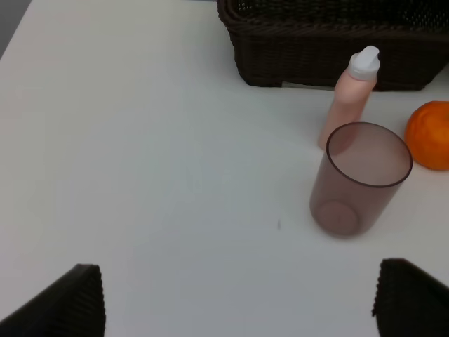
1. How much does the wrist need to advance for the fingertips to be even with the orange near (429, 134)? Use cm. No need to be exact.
Roughly 31 centimeters ahead of the tips.
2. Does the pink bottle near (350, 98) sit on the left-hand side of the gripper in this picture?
no
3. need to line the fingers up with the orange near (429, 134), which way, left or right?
That's right.
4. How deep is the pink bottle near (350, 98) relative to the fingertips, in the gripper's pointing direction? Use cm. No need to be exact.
Estimated 30 centimeters.
